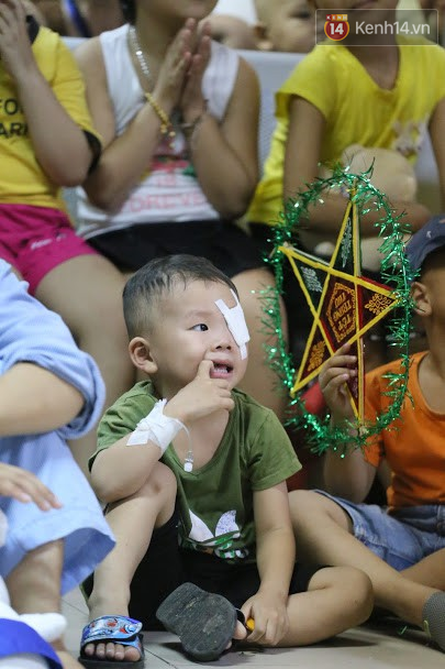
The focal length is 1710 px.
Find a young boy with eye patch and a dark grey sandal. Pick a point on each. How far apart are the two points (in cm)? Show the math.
Young boy with eye patch: at (202, 490), depth ≈ 207.5 cm
Dark grey sandal: at (199, 621), depth ≈ 192.4 cm
Offset across the image ≈ 13.3 cm
Depth offset = 207.5 - 192.4 = 15.1 cm
Distance = sqrt(offset across the image^2 + depth offset^2) = sqrt(13.3^2 + 15.1^2) = 20.1 cm
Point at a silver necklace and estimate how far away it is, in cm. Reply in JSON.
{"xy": [138, 54], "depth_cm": 270.6}
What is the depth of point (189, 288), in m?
2.074
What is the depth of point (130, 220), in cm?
264.0
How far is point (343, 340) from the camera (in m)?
2.172
